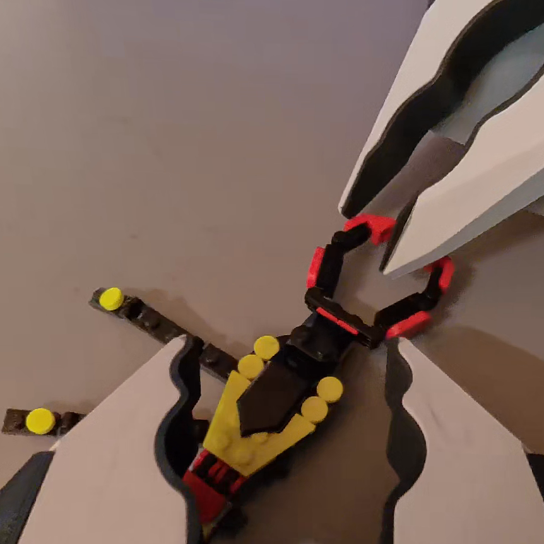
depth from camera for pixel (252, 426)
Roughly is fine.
0.14 meters.

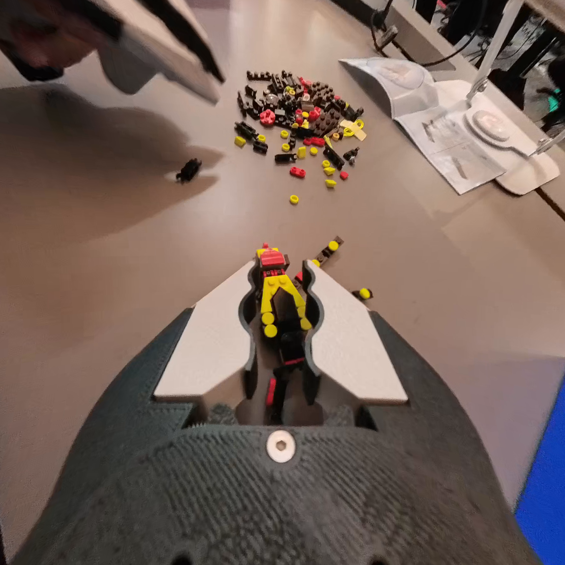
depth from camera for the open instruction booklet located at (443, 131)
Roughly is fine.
0.33 meters.

